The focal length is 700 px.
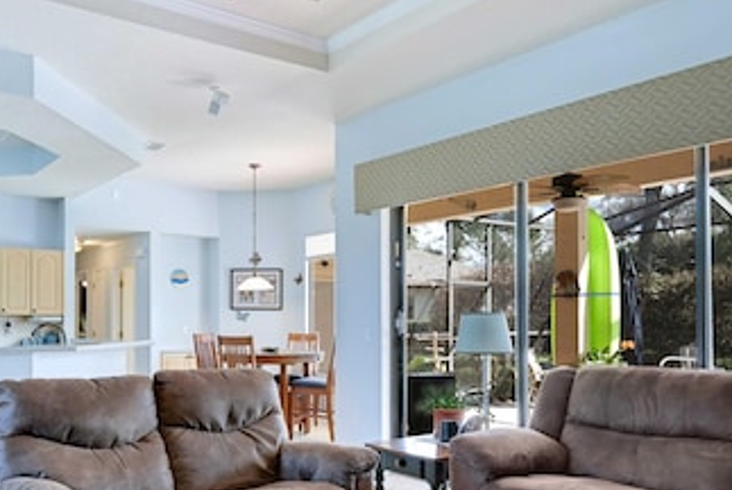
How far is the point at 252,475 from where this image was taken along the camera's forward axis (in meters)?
3.05

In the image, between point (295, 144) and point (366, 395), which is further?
point (295, 144)

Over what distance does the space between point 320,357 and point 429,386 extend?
6.74ft

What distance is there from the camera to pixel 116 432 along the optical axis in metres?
2.79

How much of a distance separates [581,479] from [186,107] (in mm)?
3820

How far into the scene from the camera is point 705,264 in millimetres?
4019

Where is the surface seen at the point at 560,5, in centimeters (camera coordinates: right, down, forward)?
(97, -121, 391)

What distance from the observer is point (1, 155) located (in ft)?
21.6

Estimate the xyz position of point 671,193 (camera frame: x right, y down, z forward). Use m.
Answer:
(1.68, -0.26, 4.22)

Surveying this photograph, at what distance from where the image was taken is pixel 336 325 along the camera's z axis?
5.81 metres

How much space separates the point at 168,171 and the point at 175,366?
2369 mm

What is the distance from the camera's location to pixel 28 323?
7.86 meters

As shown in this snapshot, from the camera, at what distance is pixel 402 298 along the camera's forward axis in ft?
18.2

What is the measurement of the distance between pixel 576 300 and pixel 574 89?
129 centimetres

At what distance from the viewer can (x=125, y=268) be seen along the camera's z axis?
8.94 m

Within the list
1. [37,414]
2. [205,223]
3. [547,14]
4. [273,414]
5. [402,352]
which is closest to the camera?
[37,414]

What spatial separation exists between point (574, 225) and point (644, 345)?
88 cm

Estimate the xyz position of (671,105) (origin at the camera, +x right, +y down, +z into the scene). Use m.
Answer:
(1.51, -0.68, 3.86)

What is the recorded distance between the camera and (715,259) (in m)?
4.04

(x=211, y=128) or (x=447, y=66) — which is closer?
(x=447, y=66)

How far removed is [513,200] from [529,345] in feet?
3.23

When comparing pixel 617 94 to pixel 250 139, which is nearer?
pixel 617 94

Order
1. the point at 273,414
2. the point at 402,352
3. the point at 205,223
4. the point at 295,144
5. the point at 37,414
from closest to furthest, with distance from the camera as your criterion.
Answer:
the point at 37,414 → the point at 273,414 → the point at 402,352 → the point at 295,144 → the point at 205,223
